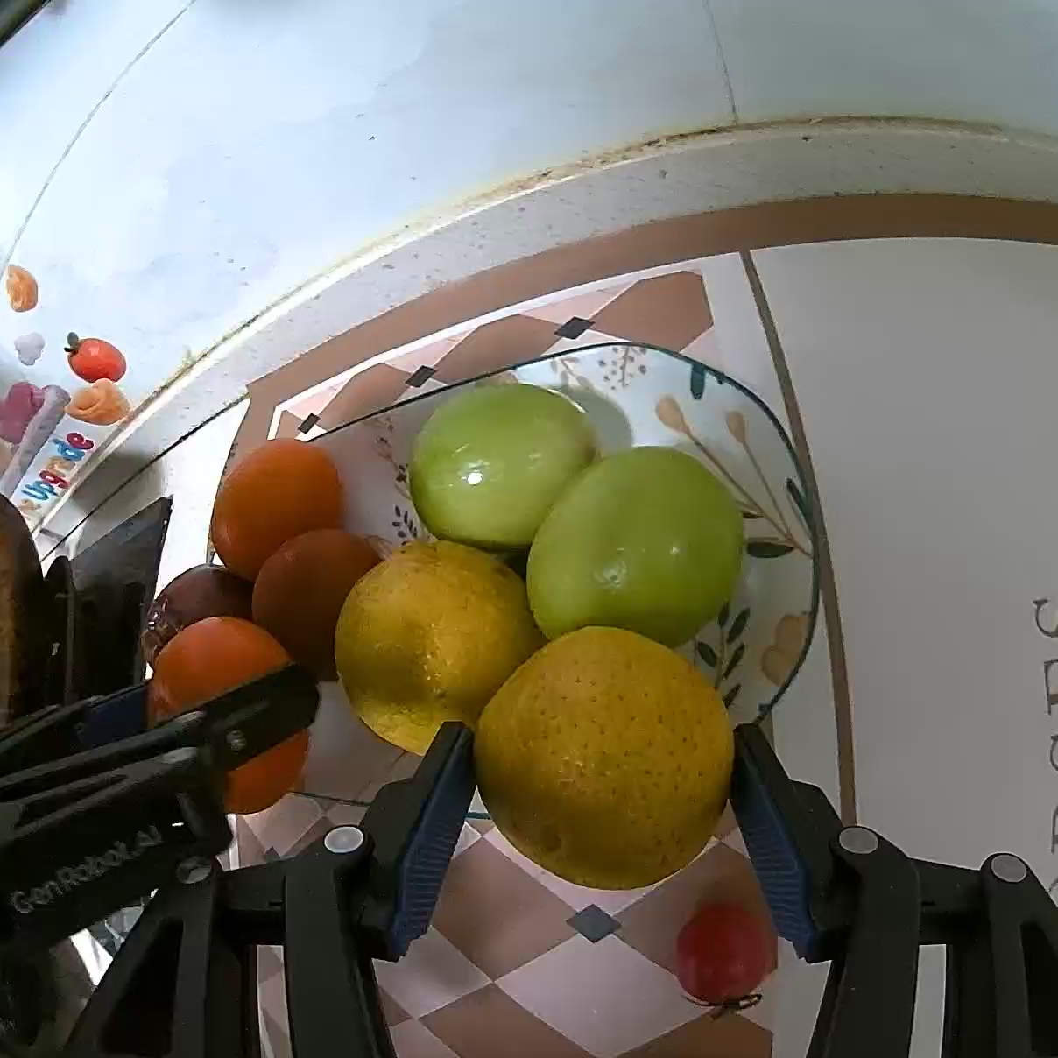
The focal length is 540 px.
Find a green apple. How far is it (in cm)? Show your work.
Location: (638, 547)
Edge pixels: (535, 538), (741, 550)
Size in the image = sqrt((741 - 535)^2 + (550 - 538)^2) = 206 px
Real size ≈ 5.2 cm
Distance from the camera = focal length * real size / size in the image = 540 * 5.2 / 206 = 13.6 cm
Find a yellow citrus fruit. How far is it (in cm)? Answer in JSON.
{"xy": [604, 749], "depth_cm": 9.2}
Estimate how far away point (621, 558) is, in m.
0.127
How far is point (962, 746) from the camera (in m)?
0.137
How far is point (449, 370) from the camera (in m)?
0.243
